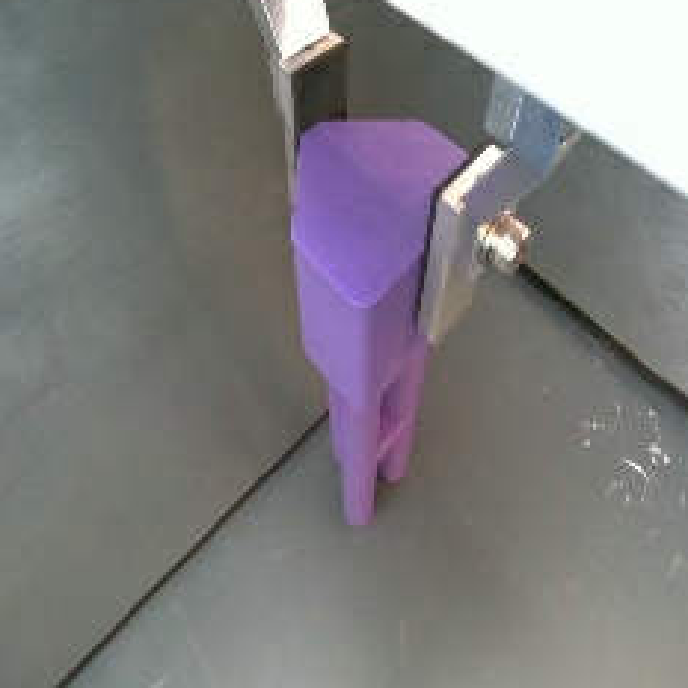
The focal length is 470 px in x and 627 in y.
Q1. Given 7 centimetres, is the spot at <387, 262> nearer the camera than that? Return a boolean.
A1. false

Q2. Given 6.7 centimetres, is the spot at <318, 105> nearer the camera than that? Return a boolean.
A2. false

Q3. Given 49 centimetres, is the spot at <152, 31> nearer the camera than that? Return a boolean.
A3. true

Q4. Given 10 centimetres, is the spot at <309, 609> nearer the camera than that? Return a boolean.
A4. false

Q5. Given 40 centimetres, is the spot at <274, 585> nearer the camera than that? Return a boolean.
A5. true

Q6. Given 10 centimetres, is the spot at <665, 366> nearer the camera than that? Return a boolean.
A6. false

